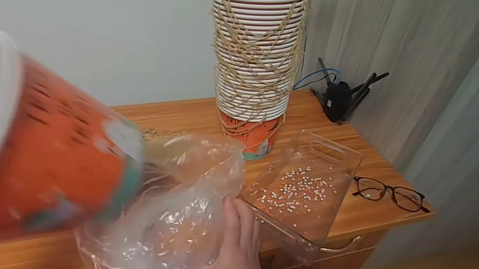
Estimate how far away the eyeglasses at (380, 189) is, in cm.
50.8
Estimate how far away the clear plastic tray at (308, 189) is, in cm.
51.0
